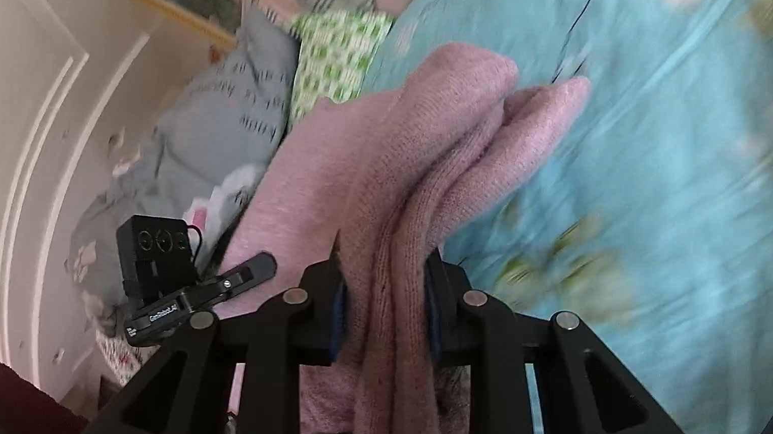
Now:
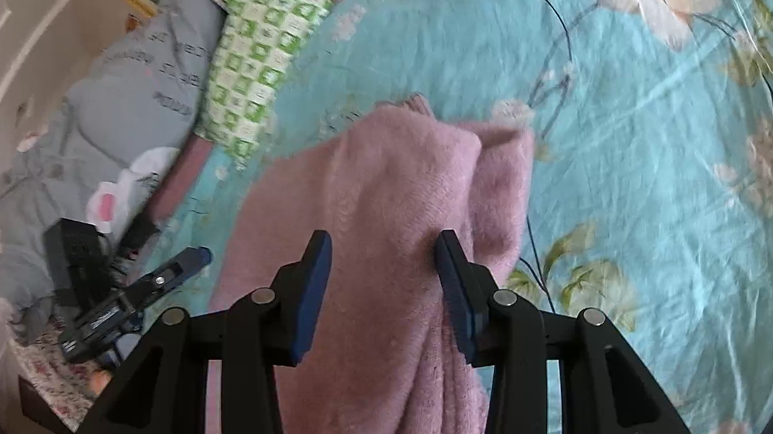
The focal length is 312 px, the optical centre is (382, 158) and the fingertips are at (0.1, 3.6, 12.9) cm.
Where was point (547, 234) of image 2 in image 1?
[551, 227]
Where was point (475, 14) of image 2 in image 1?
[501, 13]
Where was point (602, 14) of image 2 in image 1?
out of view
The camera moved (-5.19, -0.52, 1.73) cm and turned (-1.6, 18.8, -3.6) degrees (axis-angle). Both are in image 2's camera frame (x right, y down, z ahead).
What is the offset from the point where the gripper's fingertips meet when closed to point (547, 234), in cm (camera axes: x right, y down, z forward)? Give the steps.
Same point in image 1: (551, 227)
Lens distortion: large, but it mostly cancels out here
With the camera's turn undone = (551, 227) rotated by (1.6, -18.8, 3.6) degrees = (431, 217)
Disparity in x = 431 - 547 = -116 px
Pixels from centre = 431 - 382 = 49 px
Depth = (focal length * move right - pixels from centre * move ahead) / disparity = (312 * (-5.19) - 49 * 1.73) / (-116) = (-1619.28 - 84.77) / (-116) = -1704.05 / (-116) = 14.7 cm
Right of the camera: about 8.9 cm
Down from the camera: about 4.1 cm
Offset = (right, down, depth) - fingertips = (8.9, 4.1, 14.7) - (0.1, 3.6, 12.9) = (8.8, 0.5, 1.8) cm
Would the fingertips close on that exact spot? no
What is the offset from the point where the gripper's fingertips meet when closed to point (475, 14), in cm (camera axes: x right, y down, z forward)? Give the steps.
Same point in image 1: (501, 13)
Lens distortion: too large to triangulate
Depth: about 25.0 cm
Right of the camera: about 8.3 cm
Down from the camera: about -13.0 cm
Offset = (right, down, depth) - fingertips = (8.3, -13.0, 25.0) - (0.1, 3.6, 12.9) = (8.2, -16.6, 12.1) cm
Would the fingertips close on that exact spot? no
